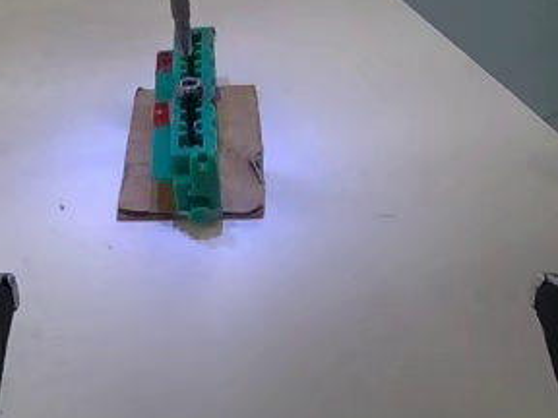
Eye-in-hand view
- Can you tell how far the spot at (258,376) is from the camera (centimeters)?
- 11.7 centimeters
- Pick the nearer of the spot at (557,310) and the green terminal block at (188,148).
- the spot at (557,310)
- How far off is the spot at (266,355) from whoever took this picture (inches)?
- 4.7 inches
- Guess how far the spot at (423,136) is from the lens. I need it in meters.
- 0.162 meters
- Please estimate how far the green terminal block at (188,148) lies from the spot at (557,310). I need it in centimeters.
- 7.0 centimeters
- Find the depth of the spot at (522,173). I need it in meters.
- 0.154 meters
